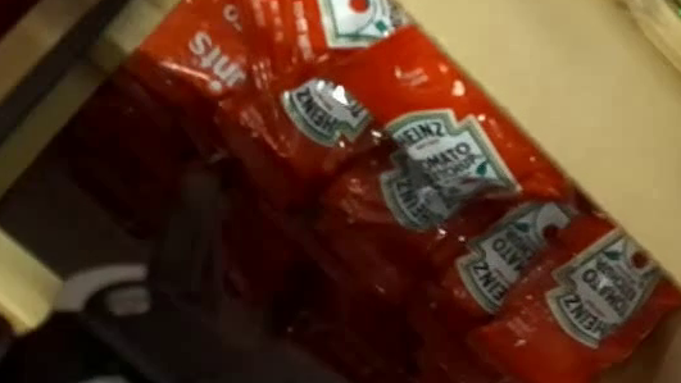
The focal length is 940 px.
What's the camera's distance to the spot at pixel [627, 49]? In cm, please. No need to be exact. 21 cm or so.
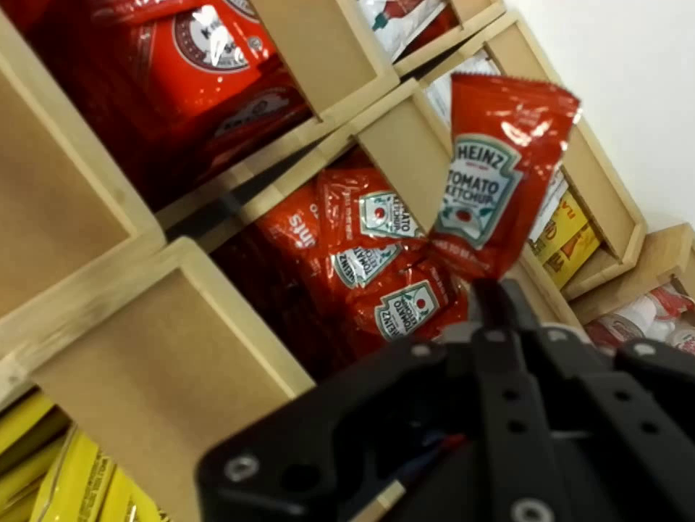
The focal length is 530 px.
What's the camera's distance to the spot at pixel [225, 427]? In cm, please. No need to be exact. 16 cm or so.
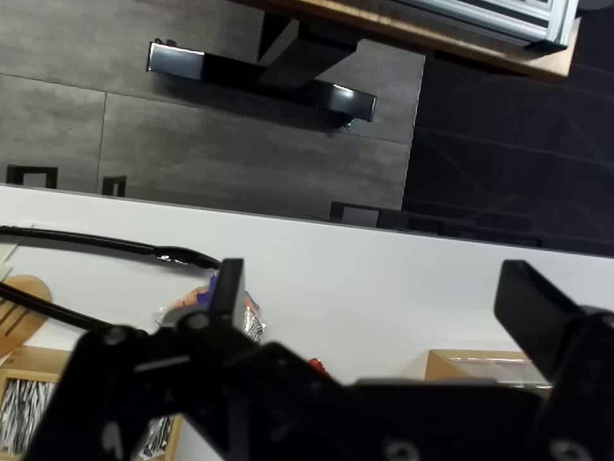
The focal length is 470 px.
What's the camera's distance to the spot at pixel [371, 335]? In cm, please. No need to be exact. 58 cm or so.
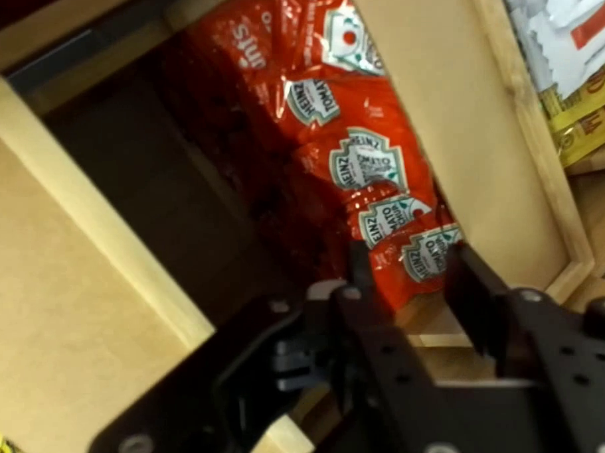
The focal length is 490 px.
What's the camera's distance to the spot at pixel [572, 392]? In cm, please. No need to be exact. 8 cm or so.
